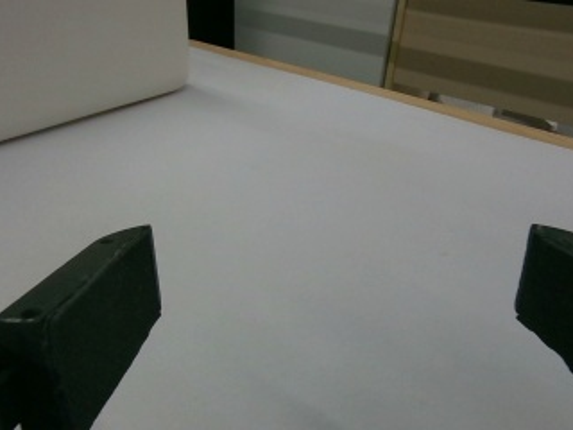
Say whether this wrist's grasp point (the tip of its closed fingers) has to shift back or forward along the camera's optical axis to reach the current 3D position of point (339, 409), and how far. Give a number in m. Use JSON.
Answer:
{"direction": "forward", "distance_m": 0.036}

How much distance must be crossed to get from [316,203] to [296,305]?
0.298ft

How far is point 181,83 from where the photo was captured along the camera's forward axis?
421mm

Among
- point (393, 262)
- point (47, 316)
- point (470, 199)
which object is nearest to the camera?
point (47, 316)

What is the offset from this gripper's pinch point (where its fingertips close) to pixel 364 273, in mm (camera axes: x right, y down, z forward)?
(28, 25, 97)

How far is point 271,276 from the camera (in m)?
0.206

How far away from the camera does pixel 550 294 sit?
8.2 cm

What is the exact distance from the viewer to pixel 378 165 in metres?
0.308

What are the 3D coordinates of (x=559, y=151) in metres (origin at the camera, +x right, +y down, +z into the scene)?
(0.250, -0.058, 0.342)

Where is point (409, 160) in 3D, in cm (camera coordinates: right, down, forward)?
(10.2, -4.5, 31.8)

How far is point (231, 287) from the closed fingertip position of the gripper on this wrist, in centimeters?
10.1

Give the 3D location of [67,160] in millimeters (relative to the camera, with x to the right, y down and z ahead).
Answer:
(-164, -41, 298)

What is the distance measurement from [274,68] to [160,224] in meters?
0.344

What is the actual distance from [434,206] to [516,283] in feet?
0.250

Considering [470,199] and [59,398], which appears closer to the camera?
[59,398]

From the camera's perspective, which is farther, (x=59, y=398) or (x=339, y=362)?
(x=339, y=362)

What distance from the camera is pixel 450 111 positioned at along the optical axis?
1.358 ft

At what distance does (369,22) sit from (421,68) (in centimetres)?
25.5

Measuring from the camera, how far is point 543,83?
1.192 m

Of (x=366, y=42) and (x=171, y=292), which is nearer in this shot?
(x=171, y=292)

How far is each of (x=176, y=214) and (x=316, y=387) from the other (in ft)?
0.465

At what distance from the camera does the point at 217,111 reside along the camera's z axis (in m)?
0.387

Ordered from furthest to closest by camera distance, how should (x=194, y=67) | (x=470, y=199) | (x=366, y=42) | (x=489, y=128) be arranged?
1. (x=366, y=42)
2. (x=194, y=67)
3. (x=489, y=128)
4. (x=470, y=199)

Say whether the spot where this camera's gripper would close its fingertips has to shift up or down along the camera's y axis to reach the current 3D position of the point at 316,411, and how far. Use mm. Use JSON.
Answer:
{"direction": "down", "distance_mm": 68}

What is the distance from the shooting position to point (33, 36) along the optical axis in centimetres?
29.5

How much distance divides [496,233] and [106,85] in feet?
1.121

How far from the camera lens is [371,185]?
284 millimetres
